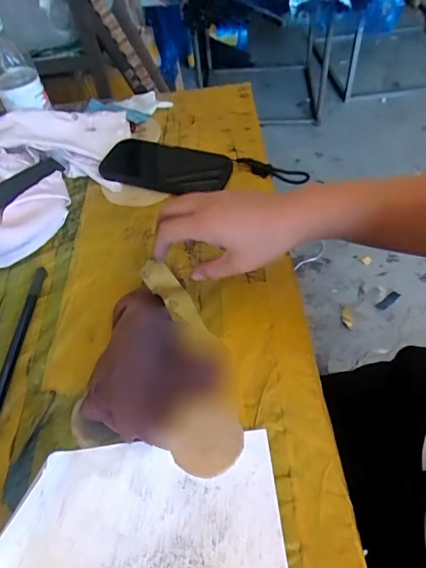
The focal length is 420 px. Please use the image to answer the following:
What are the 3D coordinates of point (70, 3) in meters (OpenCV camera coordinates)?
(-0.251, -0.494, 0.735)

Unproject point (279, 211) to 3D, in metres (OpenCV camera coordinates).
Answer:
(0.056, -0.061, 0.350)

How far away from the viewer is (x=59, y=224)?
0.49 meters

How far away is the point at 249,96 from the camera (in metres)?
0.65

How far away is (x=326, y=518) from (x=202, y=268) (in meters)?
0.22

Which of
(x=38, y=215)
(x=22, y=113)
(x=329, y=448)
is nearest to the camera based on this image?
(x=329, y=448)

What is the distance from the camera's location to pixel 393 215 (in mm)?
339

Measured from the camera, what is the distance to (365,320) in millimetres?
1170

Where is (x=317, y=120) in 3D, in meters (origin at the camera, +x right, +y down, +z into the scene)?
(0.430, -0.671, 1.713)

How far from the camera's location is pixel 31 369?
39.5 cm

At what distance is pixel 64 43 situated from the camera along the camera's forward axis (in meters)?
0.78

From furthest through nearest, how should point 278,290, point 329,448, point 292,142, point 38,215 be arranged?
point 292,142 > point 38,215 > point 278,290 > point 329,448

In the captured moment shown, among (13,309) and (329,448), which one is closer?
(329,448)

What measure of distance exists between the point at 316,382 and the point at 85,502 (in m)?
0.21

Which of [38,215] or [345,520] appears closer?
[345,520]

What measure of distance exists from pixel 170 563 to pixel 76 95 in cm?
116.0

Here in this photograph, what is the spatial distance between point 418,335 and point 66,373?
101.3 centimetres

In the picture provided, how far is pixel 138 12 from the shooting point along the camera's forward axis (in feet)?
4.70

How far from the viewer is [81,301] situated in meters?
0.43

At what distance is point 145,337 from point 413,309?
1.06 meters

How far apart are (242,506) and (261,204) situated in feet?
0.78

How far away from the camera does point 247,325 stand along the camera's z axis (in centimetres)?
40.6

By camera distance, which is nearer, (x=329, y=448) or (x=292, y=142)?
(x=329, y=448)
